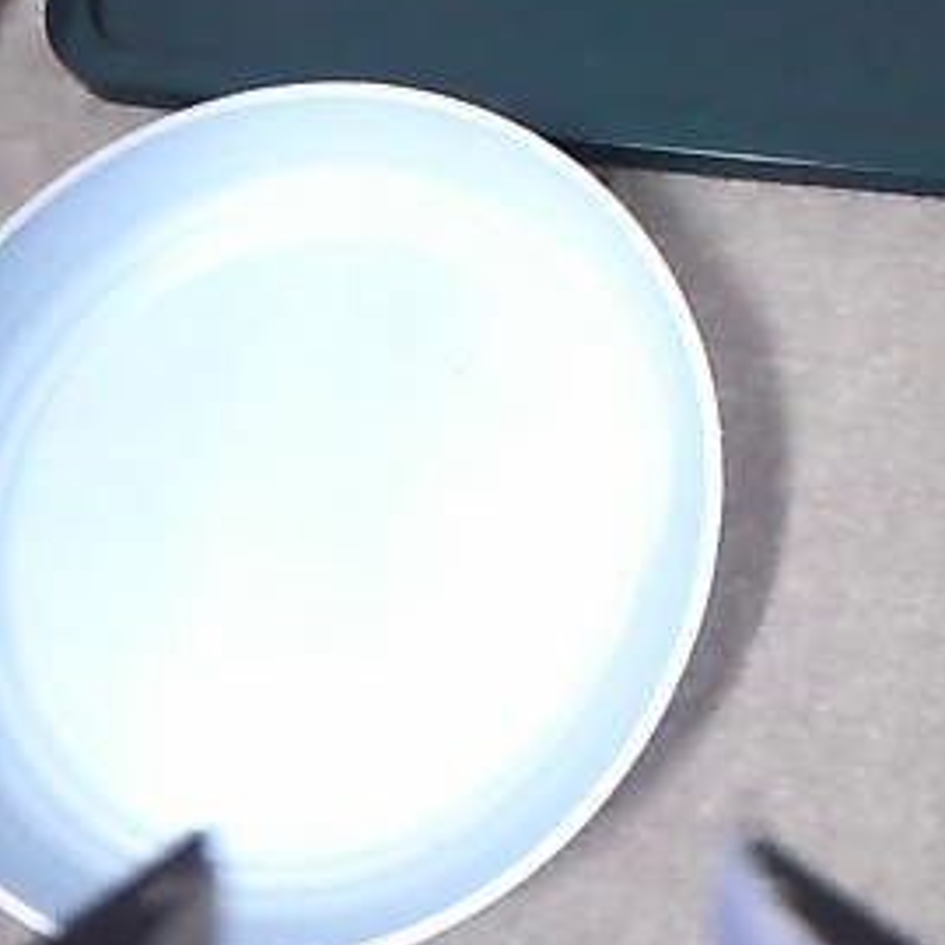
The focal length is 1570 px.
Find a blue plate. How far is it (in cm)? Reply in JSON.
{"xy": [292, 519], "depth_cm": 36.1}
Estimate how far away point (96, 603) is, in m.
0.369
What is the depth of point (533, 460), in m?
0.348
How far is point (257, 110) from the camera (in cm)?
36.5
